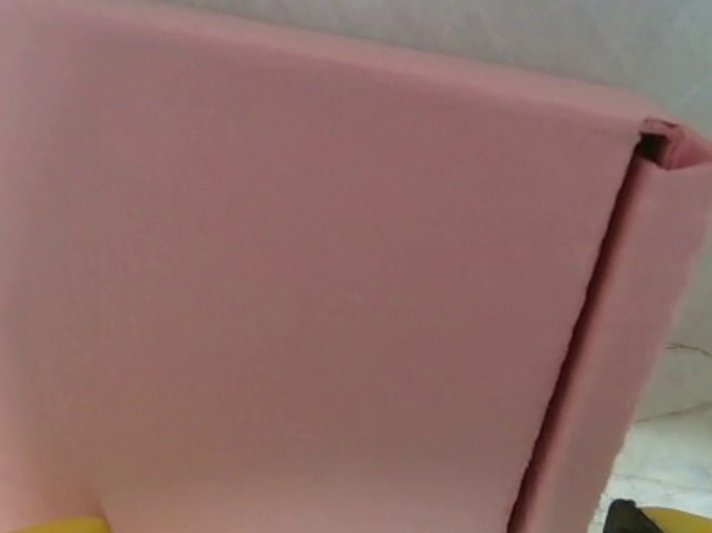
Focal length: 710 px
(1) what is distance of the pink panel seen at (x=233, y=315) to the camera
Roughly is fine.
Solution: 7 centimetres
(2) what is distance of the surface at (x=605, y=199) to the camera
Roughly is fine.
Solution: 6 centimetres
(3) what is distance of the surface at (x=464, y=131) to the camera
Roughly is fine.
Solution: 6 centimetres
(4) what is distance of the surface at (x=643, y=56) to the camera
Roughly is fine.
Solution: 9 centimetres
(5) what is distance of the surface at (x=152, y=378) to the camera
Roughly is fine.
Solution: 8 centimetres
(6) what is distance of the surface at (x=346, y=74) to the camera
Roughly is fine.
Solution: 6 centimetres
